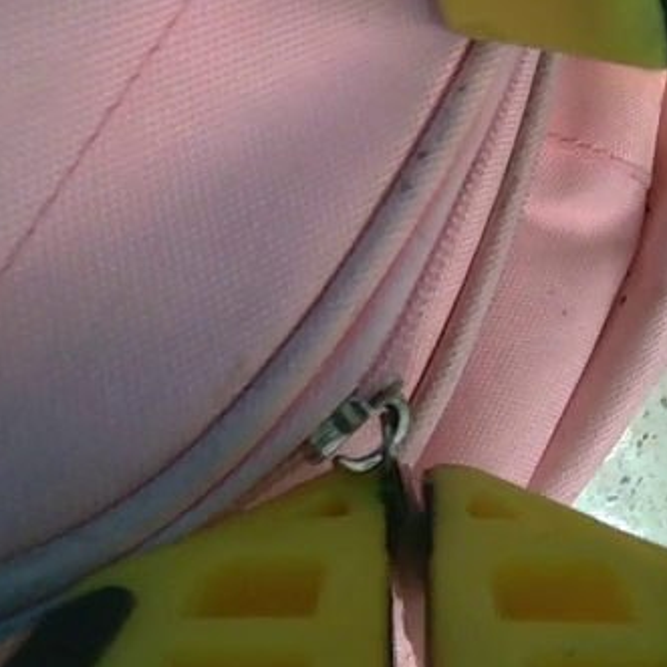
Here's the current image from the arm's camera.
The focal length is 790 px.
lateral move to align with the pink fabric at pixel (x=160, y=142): 25 mm to the left
